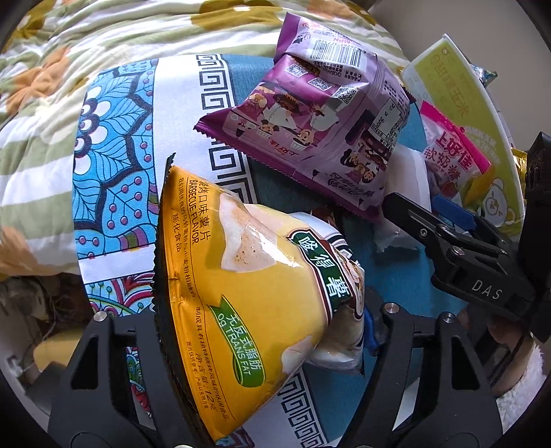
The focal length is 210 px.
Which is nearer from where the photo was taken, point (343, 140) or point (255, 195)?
point (343, 140)

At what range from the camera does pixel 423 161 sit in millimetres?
160

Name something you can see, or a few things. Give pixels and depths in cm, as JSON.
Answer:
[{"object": "patterned cloth", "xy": [113, 145], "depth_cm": 10.7}, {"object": "yellow chip bag", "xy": [241, 300], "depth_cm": 6.4}]

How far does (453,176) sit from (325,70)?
18.1 centimetres

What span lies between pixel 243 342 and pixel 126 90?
0.589ft

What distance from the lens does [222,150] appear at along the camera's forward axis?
13.4cm

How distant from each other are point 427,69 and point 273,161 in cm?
30.1

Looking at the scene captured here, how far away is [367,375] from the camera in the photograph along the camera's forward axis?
0.137 m

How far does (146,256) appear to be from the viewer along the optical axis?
106 mm

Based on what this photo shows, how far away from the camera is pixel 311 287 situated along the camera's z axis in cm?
6.5

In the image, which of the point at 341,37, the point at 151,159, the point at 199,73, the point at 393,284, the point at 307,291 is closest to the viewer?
the point at 307,291

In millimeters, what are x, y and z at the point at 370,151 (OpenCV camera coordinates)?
(55, -34, 109)

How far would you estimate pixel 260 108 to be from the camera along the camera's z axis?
0.096 meters

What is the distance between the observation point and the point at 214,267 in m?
0.068

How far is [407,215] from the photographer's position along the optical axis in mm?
112

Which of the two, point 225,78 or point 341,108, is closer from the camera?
point 341,108

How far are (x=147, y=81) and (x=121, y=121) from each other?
0.133 ft

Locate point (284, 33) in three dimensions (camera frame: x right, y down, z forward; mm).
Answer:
(6, -113, 100)
